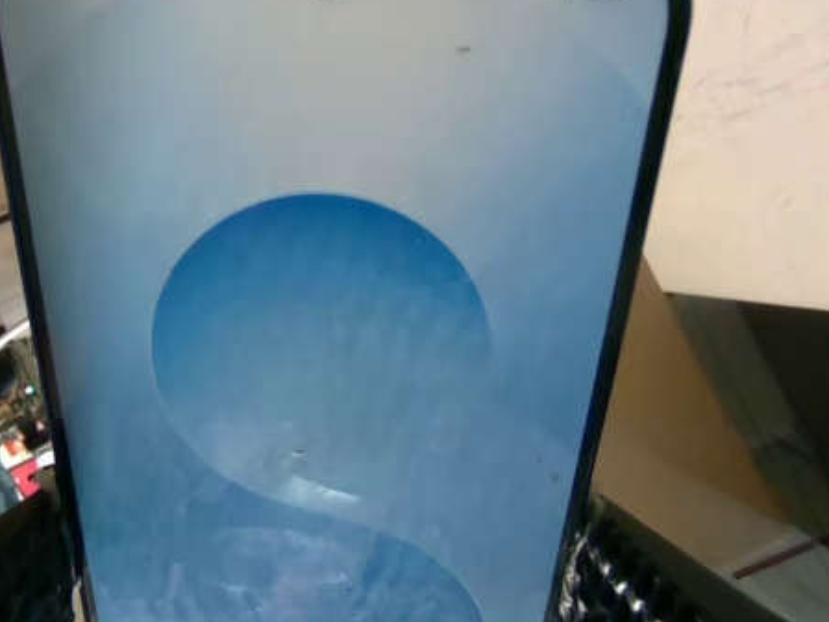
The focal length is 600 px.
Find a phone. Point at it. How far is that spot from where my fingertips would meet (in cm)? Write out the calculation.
Where the fingertips would meet: pixel (320, 520), depth ≈ 9.5 cm
Phone: pixel (332, 158), depth ≈ 7.0 cm
Forward = object depth - fingertip depth = 7.0 - 9.5 = -2.5 cm
Right of the fingertips ≈ 0.2 cm
Down from the fingertips ≈ -5.1 cm
Straight-line distance = √(forward² + right² + down²) = √((-2.5)² + 0.2² + (-5.1)²) = 5.7 cm
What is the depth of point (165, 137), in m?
0.070
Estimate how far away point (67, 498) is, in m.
0.087
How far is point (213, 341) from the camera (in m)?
0.078
